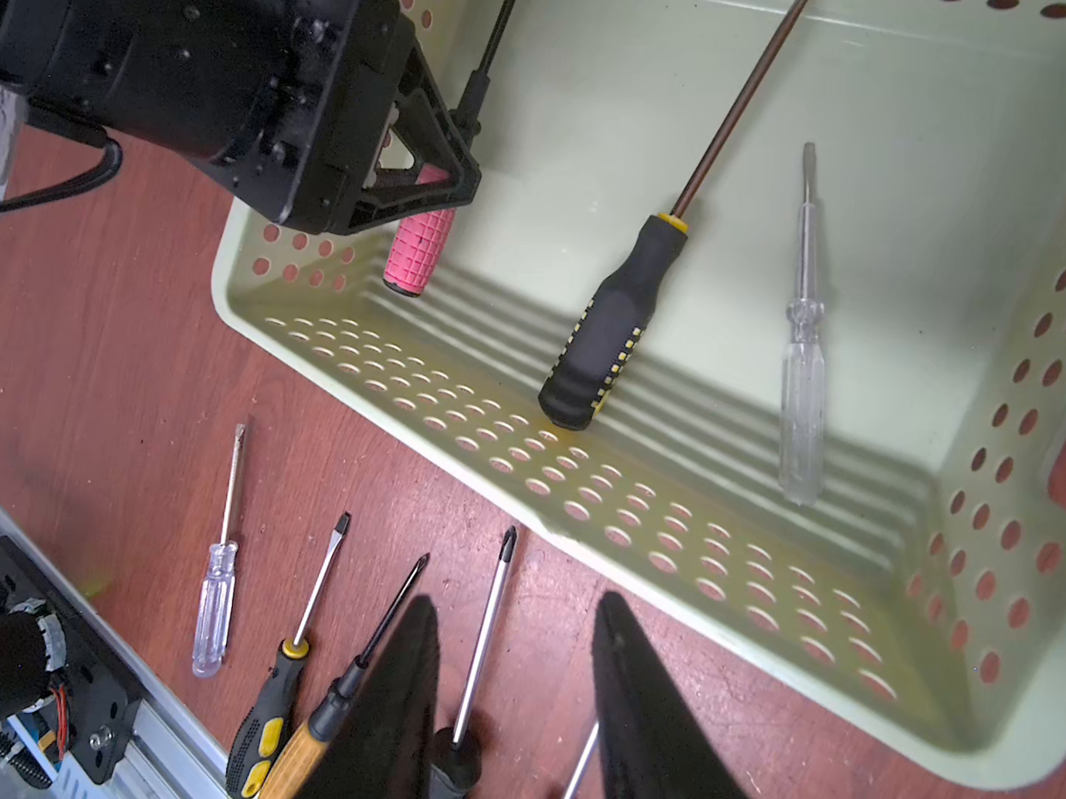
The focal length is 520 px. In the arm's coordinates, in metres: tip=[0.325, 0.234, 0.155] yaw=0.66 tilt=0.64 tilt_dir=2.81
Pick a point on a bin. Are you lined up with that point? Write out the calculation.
Bin: pixel (605, 509)
Going straight down, the gripper lands at: (629, 504)
Gap right in the picture ≈ -0.007 m
Gap up in the picture ≈ -0.001 m
Picture right, in the arm's axes = (cos(yaw), sin(yaw)) = (cos(0.66), sin(0.66)) = (0.790, 0.613)
Picture up, in the arm's axes = (-sin(yaw), cos(yaw)) = (-0.613, 0.790)
Move = gap right × picture right + gap up × picture up = -0.007 × (0.790, 0.613) + (-0.001) × (-0.613, 0.790) = (-0.005, -0.005) m
New position = tip + move = (0.325, 0.234) + (-0.005, -0.005) = (0.320, 0.229) m
Distance to move = √((-0.005)² + (-0.005)²) = 0.007 m
Lined up (within 0.02 m)? 0.007 < 0.02, so yes
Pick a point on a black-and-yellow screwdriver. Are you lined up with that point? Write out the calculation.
Black-and-yellow screwdriver: pixel (605, 331)
Going straight down, the gripper lands at: (629, 504)
Gap right in the picture ≈ -0.014 m
Gap up in the picture ≈ 0.058 m
Picture right, in the arm's axes = (cos(yaw), sin(yaw)) = (cos(0.66), sin(0.66)) = (0.790, 0.613)
Picture up, in the arm's axes = (-sin(yaw), cos(yaw)) = (-0.613, 0.790)
Move = gap right × picture right + gap up × picture up = -0.014 × (0.790, 0.613) + 0.058 × (-0.613, 0.790) = (-0.047, 0.037) m
New position = tip + move = (0.325, 0.234) + (-0.047, 0.037) = (0.278, 0.271) m
Distance to move = √((-0.047)² + 0.037²) = 0.060 m
Lined up (within 0.02 m)? 0.060 ≥ 0.02, so no
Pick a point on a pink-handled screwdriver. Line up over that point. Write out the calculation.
Pink-handled screwdriver: pixel (421, 248)
Going straight down, the gripper lands at: (629, 504)
Gap right in the picture ≈ -0.102 m
Gap up in the picture ≈ 0.095 m
Picture right, in the arm's axes = (cos(yaw), sin(yaw)) = (cos(0.66), sin(0.66)) = (0.790, 0.613)
Picture up, in the arm's axes = (-sin(yaw), cos(yaw)) = (-0.613, 0.790)
Move = gap right × picture right + gap up × picture up = -0.102 × (0.790, 0.613) + 0.095 × (-0.613, 0.790) = (-0.139, 0.013) m
New position = tip + move = (0.325, 0.234) + (-0.139, 0.013) = (0.186, 0.247) m
Distance to move = √((-0.139)² + 0.013²) = 0.140 m
Lined up before the move (within 0.02 m)? 0.140 ≥ 0.02, so no
